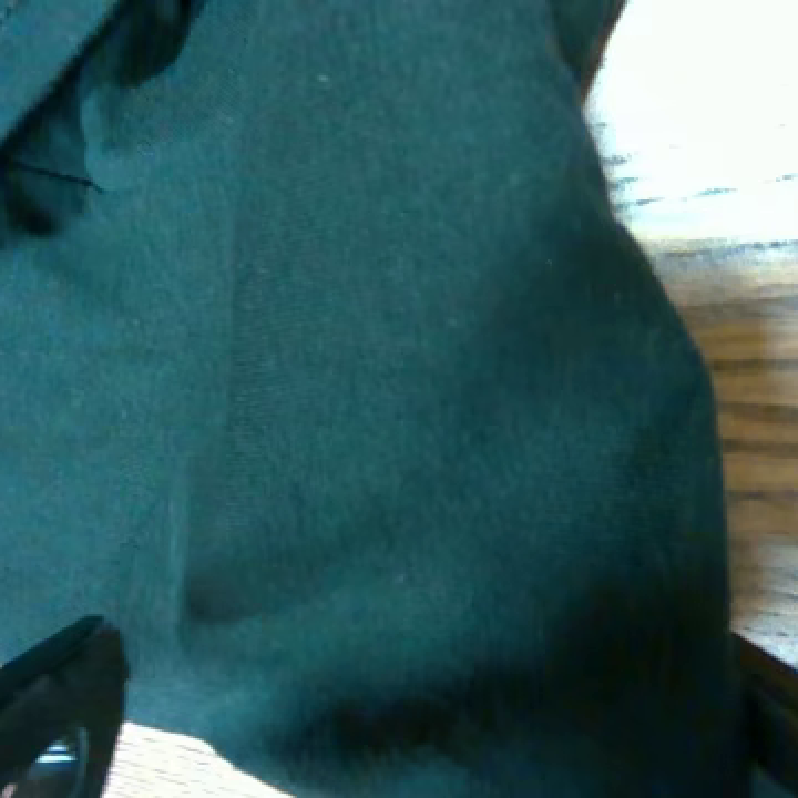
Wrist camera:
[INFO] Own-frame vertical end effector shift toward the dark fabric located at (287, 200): Up
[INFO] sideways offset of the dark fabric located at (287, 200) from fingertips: 0.6 in left
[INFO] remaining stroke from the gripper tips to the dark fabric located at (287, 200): 0.9 in
